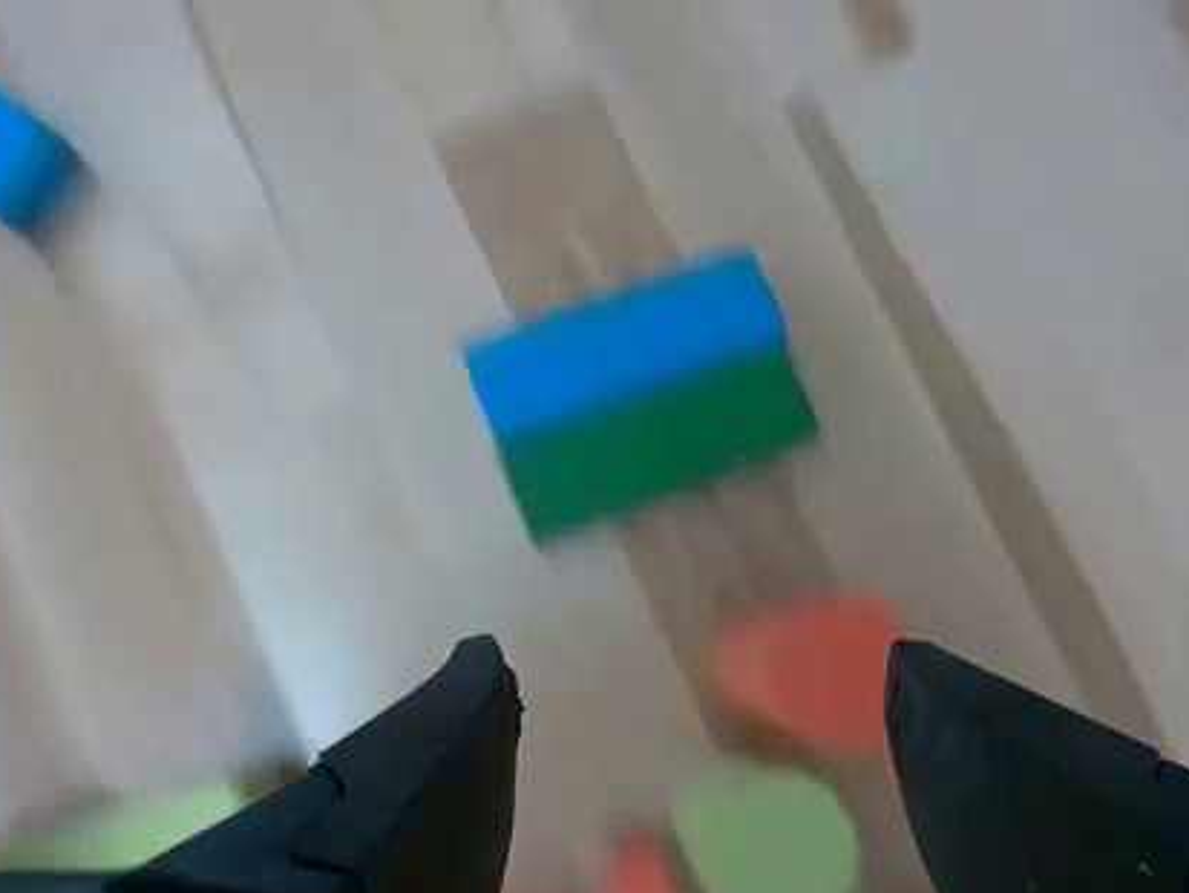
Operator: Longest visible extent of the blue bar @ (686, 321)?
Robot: about 0.075 m
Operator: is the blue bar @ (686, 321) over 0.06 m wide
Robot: no
